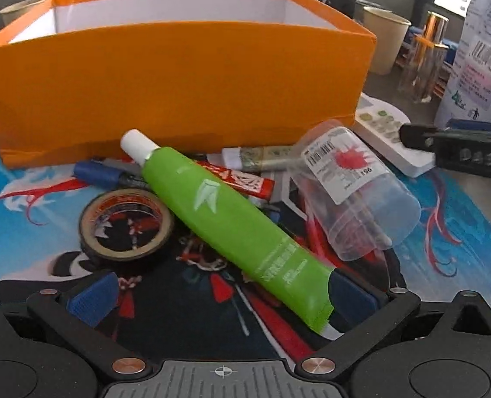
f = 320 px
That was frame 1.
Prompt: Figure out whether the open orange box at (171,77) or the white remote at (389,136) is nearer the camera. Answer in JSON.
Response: {"estimate": "open orange box"}

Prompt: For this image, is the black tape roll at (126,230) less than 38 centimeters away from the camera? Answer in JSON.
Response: {"estimate": true}

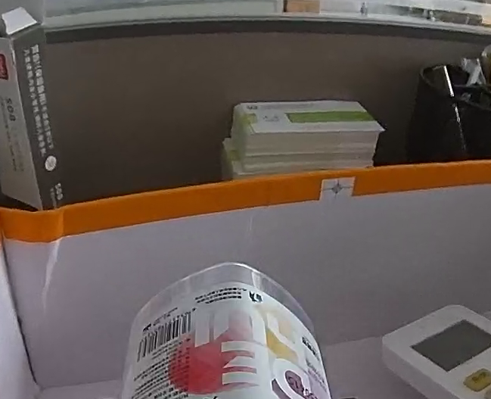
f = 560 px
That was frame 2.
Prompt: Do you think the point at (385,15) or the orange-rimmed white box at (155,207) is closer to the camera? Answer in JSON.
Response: {"estimate": "orange-rimmed white box at (155,207)"}

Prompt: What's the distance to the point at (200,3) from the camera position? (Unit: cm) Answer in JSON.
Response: {"estimate_cm": 37.0}

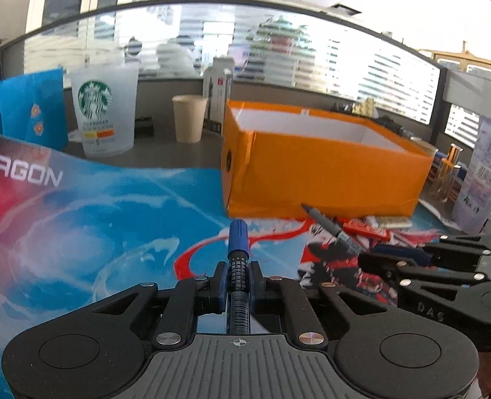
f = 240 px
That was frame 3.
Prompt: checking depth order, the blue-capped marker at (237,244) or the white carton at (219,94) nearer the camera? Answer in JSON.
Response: {"estimate": "blue-capped marker"}

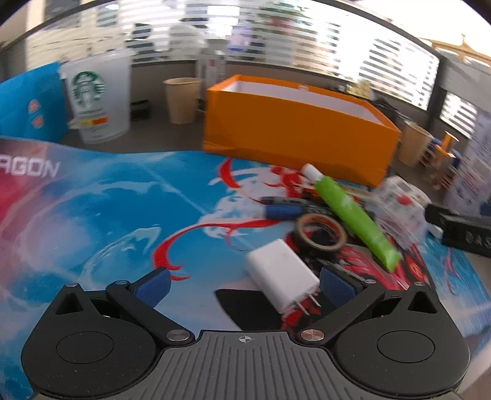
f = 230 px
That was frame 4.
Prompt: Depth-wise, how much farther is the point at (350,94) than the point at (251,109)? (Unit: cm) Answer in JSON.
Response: {"estimate_cm": 19.7}

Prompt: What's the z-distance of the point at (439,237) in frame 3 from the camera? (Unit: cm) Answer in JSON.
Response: {"estimate_cm": 28.4}

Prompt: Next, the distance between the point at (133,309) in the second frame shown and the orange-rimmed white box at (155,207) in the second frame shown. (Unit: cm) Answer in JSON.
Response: {"estimate_cm": 5.1}

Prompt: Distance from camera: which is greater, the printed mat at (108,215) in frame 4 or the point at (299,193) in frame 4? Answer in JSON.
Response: {"estimate": "point at (299,193) in frame 4"}

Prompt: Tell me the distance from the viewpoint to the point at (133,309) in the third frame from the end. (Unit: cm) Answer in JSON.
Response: {"estimate_cm": 23.7}

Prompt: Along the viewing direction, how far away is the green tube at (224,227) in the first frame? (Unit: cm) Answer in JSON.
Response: {"estimate_cm": 16.4}

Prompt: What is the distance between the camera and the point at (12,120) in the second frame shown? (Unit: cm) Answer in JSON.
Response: {"estimate_cm": 31.2}

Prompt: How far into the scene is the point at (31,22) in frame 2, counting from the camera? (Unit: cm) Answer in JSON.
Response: {"estimate_cm": 29.2}

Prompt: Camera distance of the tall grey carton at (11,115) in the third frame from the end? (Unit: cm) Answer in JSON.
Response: {"estimate_cm": 30.9}

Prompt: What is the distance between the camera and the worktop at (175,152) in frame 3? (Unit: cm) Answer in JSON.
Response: {"estimate_cm": 43.8}

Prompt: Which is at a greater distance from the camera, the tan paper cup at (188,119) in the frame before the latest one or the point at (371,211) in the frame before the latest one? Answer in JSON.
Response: {"estimate": "tan paper cup at (188,119) in the frame before the latest one"}

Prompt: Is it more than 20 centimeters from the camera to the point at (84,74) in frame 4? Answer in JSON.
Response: {"estimate": true}

